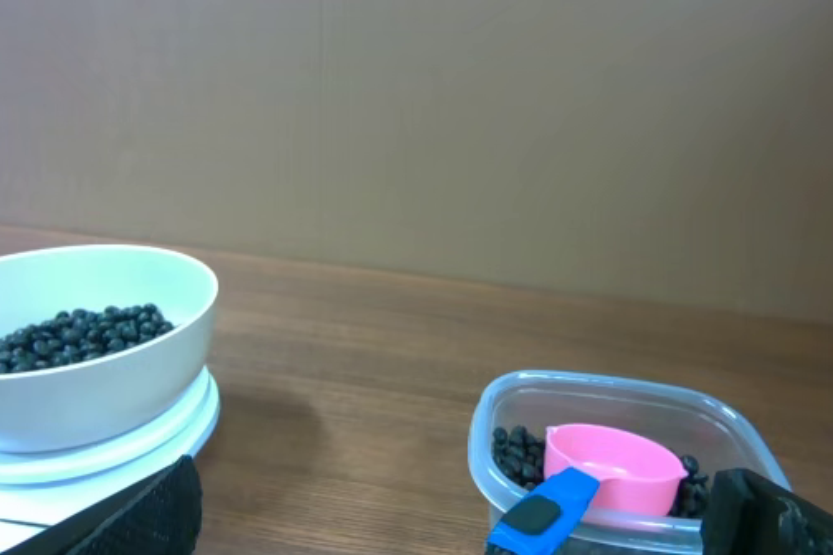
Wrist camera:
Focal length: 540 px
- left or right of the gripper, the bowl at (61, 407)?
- Left, that's it.
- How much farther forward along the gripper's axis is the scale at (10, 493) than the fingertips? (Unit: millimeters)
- 136 millimetres forward.
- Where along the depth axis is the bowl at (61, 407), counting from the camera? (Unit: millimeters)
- Estimated at 260 millimetres.
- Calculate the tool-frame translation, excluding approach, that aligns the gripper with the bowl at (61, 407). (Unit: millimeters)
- It's 197 millimetres left and 86 millimetres down.
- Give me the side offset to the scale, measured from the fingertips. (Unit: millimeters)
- Something like 237 millimetres left.
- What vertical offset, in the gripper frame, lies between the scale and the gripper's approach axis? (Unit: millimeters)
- About 138 millimetres down.
